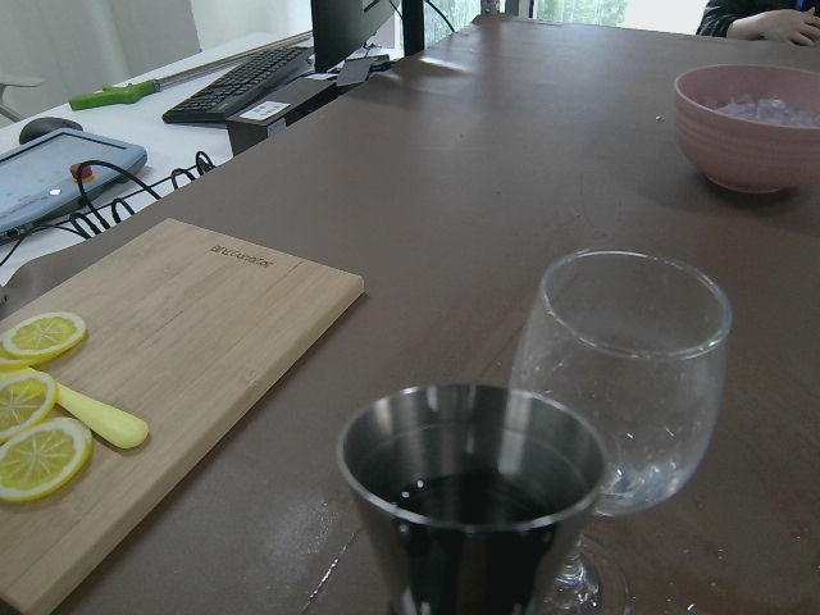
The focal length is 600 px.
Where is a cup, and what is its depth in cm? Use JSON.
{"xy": [474, 479], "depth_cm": 19.8}
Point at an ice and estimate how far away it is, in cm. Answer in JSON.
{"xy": [773, 109], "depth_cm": 66.6}
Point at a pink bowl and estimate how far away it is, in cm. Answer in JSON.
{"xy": [745, 154], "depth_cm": 59.7}
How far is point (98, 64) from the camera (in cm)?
231.5
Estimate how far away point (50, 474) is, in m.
0.36
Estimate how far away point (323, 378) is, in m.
0.45
